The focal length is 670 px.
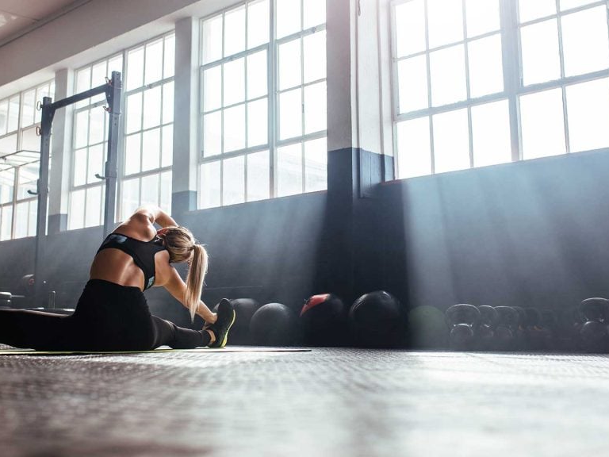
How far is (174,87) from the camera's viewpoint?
26.8 feet

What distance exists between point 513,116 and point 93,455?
5.48 meters

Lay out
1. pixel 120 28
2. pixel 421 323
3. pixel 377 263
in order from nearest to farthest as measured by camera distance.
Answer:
1. pixel 421 323
2. pixel 377 263
3. pixel 120 28

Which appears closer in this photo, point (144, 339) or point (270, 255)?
point (144, 339)

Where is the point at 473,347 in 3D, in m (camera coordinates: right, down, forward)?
(1.15, 0.81, 4.61)

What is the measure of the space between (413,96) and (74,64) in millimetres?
5412

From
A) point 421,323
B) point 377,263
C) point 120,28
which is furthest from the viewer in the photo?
point 120,28

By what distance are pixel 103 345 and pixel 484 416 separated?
2669 mm

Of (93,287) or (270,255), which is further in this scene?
(270,255)

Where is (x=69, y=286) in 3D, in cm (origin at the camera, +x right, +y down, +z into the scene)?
(-298, 73, 836)

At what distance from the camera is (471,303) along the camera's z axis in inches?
218

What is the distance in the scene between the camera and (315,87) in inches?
269

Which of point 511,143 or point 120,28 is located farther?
point 120,28

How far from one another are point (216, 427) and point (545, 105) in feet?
17.3

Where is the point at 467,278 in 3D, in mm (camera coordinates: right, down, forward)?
(1339, 415, 5557)

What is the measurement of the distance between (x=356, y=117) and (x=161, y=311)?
9.50 ft

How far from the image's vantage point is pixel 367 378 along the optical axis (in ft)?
5.84

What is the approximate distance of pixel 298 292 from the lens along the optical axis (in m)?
6.44

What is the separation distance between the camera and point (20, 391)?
1311 millimetres

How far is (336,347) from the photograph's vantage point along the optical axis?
218 inches

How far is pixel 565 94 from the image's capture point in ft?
17.8

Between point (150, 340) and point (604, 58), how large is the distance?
4.07 m

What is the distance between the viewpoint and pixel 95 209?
9029mm
